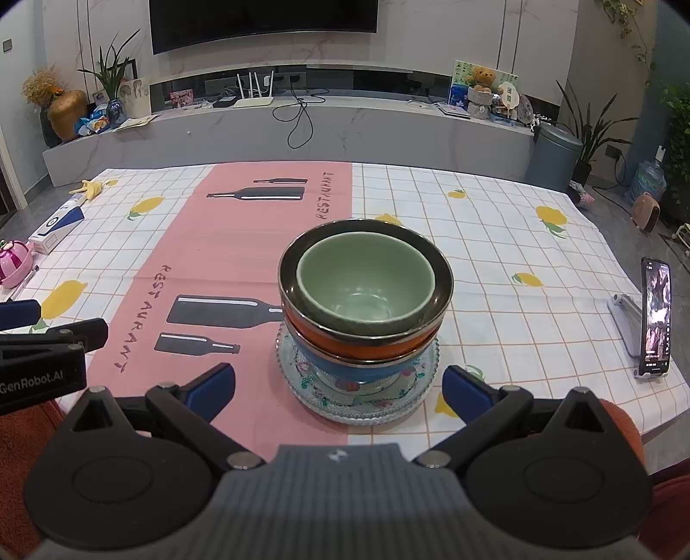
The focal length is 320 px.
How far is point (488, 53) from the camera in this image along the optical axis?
1234 mm

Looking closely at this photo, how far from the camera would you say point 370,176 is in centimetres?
57.1

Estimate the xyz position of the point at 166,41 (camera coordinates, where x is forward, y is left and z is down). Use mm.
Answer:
(1126, 906, -1298)

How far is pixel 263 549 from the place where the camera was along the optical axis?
0.033 meters

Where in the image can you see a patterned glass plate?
(357, 403)

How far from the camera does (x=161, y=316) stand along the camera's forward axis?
0.327 meters

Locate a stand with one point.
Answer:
[625,330]

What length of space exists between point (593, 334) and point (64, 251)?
0.828 m

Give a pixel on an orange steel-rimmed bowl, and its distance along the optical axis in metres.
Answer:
(366, 345), 0.187 metres

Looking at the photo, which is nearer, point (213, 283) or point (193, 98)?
point (213, 283)

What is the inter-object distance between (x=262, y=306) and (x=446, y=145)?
1.442 meters

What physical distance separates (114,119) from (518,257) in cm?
204.4

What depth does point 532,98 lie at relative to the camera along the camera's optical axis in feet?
4.488

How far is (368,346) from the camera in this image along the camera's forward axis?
18.7 cm

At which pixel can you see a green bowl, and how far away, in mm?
(364, 280), 252 mm

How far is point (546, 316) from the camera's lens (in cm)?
34.5

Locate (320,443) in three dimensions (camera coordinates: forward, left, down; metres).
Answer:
(0.242, 0.016, 0.125)

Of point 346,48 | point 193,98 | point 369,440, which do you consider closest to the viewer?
point 369,440

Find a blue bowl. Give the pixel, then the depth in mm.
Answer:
[345, 366], 203 mm

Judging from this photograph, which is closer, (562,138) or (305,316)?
(305,316)

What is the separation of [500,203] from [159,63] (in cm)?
189.3

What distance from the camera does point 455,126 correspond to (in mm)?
1350
